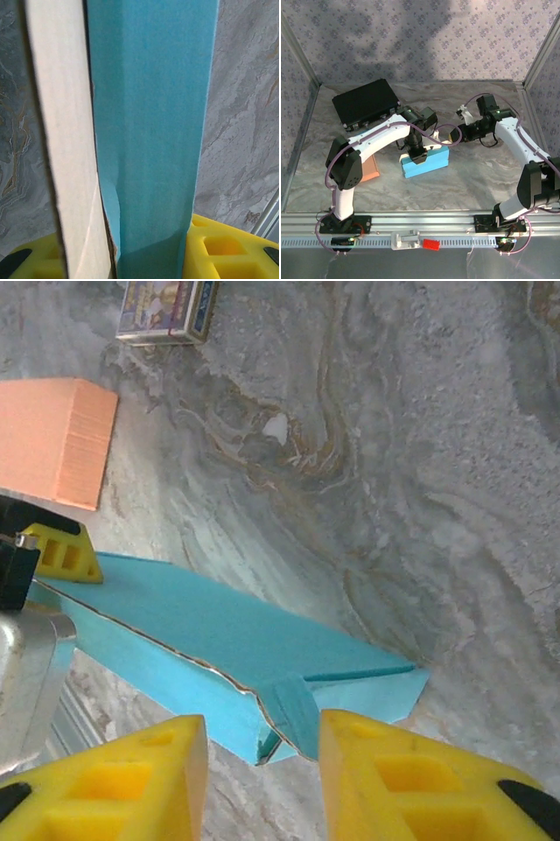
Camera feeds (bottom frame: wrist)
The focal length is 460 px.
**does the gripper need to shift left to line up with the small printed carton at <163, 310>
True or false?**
True.

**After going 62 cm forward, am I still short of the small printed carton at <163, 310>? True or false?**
False.

